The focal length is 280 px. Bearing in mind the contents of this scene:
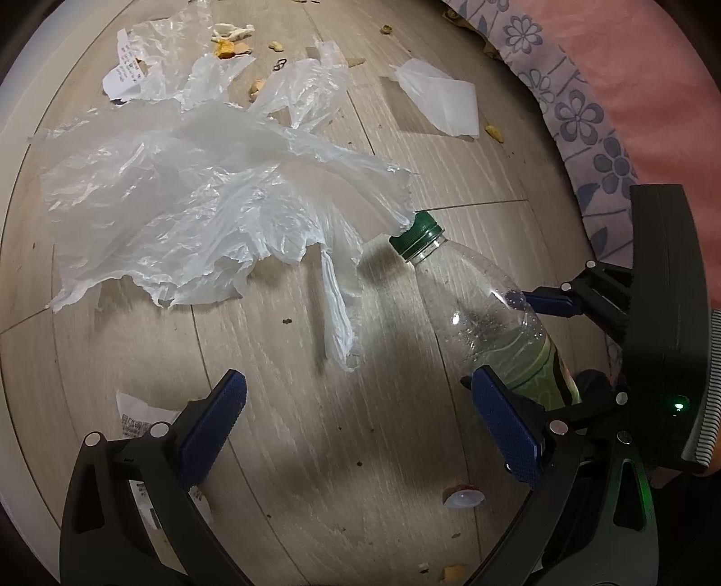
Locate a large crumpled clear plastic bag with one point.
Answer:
(189, 203)

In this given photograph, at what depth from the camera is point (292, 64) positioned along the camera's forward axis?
0.196 meters

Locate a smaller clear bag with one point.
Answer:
(307,90)

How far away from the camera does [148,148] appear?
0.106m

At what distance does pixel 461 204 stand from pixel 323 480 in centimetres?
25.0

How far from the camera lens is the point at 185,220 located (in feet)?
0.489

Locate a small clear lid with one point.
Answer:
[464, 498]

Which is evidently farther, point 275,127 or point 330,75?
point 330,75

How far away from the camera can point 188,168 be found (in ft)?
0.437

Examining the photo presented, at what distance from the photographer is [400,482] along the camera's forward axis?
6.83 inches

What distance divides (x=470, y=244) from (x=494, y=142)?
148mm

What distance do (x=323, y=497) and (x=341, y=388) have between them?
8.7 centimetres

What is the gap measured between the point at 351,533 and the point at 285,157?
0.276m

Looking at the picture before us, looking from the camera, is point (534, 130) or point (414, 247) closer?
point (414, 247)

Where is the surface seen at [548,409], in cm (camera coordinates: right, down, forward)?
(12.3, 7.5, 13.7)

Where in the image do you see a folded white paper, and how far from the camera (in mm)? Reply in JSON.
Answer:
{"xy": [442, 104], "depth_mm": 241}

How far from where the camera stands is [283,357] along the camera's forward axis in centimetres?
17.6

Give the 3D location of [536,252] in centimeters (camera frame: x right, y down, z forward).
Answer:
(18.2, -4.2, 24.0)

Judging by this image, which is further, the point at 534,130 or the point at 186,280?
the point at 534,130

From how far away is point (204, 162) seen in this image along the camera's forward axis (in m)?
0.140

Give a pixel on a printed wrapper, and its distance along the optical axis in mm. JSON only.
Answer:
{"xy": [135, 417], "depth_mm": 141}

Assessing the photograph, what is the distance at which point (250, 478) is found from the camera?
6.04 inches
